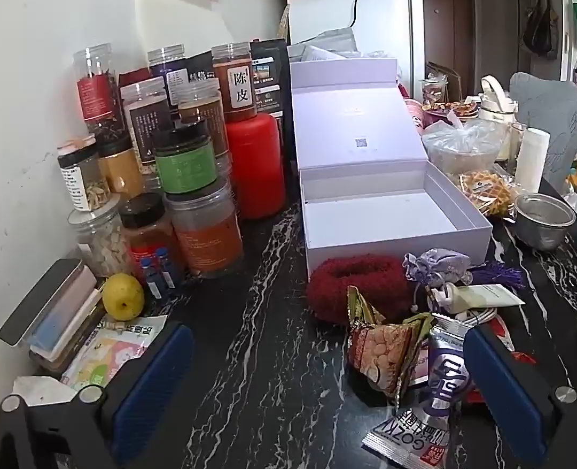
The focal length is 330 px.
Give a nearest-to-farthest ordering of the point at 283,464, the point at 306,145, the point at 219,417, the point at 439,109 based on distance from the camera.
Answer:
the point at 283,464, the point at 219,417, the point at 306,145, the point at 439,109

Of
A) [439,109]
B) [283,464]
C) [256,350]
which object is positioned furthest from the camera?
[439,109]

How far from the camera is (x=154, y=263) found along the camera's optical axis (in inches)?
14.03

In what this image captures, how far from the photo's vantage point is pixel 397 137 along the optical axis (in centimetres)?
53.2

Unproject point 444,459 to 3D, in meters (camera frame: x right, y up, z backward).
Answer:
(0.107, -0.164, -0.176)

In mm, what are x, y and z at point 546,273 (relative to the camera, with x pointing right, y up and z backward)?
(325, -52, -319)

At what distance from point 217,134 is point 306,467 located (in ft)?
1.232

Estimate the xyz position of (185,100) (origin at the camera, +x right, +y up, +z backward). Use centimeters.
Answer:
(-13.3, 16.6, -37.3)

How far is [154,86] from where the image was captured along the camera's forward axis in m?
0.349

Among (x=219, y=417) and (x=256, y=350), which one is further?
(x=256, y=350)

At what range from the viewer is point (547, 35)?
4.441 ft

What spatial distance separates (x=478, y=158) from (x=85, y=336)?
2.019 feet

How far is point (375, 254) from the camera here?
0.339 m

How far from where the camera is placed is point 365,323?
0.251 m

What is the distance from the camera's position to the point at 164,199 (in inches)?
14.51

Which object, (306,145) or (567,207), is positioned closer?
(567,207)

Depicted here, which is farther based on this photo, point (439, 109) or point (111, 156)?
point (439, 109)

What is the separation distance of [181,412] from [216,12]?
84.2cm

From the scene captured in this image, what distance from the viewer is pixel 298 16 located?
40.15 inches

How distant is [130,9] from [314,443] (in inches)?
25.44

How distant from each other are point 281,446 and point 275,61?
562 mm

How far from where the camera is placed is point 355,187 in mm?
532

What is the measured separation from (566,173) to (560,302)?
55.9 cm
